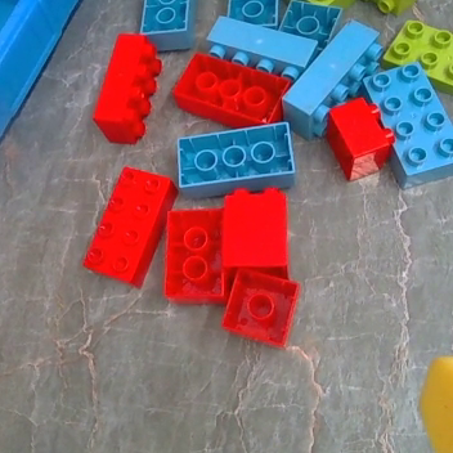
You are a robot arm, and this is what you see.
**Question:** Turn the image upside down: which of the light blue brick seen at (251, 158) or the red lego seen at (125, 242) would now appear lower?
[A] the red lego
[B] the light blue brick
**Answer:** B

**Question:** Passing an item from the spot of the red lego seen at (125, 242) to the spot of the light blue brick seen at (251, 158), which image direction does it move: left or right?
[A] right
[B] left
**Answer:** A

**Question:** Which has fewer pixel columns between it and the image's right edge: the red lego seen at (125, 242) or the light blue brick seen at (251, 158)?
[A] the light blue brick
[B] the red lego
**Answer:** A

